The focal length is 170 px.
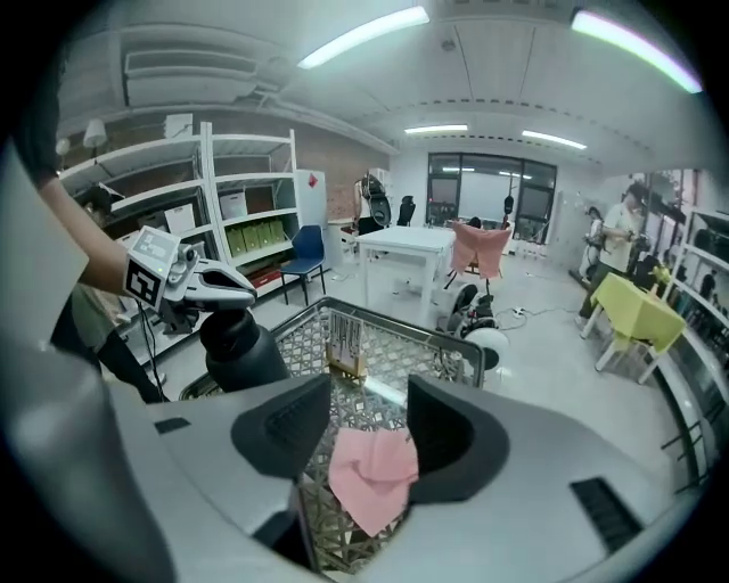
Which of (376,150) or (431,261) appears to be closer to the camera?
(431,261)

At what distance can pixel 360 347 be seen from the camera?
1.209 feet

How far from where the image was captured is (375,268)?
1.26 metres

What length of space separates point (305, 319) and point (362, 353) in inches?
12.05

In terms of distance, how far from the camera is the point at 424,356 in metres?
0.44

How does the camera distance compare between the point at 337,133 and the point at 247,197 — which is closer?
the point at 247,197

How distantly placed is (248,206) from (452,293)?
2915mm

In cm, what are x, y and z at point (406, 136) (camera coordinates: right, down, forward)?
(93.9, -398.3, 342.7)

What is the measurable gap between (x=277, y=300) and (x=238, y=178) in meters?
1.42

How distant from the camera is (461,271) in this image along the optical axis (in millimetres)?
1883

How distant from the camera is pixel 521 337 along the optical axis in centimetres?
125.4

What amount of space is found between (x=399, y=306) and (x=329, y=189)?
8.747 ft

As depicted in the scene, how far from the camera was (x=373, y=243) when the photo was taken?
3.720 feet

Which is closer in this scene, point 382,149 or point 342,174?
point 342,174

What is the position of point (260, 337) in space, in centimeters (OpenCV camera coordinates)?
(-18.8, 7.9, 26.3)

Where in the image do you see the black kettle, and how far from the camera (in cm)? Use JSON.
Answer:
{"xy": [239, 353], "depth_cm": 21.7}

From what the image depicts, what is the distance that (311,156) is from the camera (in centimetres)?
242.2

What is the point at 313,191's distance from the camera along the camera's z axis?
206.7cm
